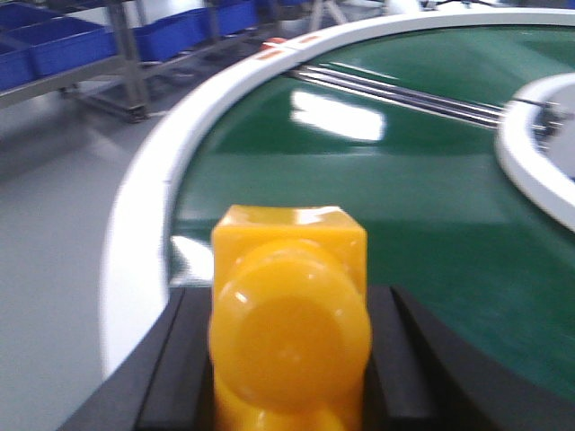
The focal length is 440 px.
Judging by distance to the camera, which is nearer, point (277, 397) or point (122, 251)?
point (277, 397)

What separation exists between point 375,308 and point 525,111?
77.4cm

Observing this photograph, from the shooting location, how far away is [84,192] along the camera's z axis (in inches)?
81.58

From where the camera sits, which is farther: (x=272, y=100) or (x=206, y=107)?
(x=272, y=100)

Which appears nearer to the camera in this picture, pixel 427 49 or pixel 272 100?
pixel 272 100

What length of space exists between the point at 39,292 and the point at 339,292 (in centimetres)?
174.9

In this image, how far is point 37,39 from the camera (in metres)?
2.38

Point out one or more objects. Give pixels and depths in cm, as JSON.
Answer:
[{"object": "yellow brick", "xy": [289, 310], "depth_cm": 8.0}]

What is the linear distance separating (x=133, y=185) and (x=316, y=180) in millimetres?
261

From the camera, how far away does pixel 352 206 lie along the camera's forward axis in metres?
0.61

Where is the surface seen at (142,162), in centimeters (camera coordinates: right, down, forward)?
(-20.8, -5.7, 64.1)

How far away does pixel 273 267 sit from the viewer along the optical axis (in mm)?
83

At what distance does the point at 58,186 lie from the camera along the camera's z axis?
2117 mm

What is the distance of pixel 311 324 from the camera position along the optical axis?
0.08 meters

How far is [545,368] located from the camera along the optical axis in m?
0.41

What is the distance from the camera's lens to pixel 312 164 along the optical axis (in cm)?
70.4

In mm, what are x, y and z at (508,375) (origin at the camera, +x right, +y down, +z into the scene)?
(39, 31, 79)

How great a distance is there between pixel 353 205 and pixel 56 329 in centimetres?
124.2
